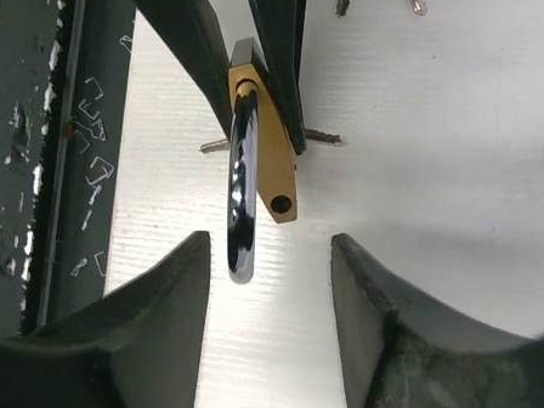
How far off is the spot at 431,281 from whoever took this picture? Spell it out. Twenty-three centimetres.
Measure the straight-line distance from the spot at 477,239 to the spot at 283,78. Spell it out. Twelve centimetres.
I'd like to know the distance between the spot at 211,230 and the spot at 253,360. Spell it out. Seven centimetres.
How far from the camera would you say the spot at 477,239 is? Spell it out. Twenty-two centimetres.
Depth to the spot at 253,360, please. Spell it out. Twenty-four centimetres.
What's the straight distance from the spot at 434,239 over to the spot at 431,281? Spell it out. Two centimetres.
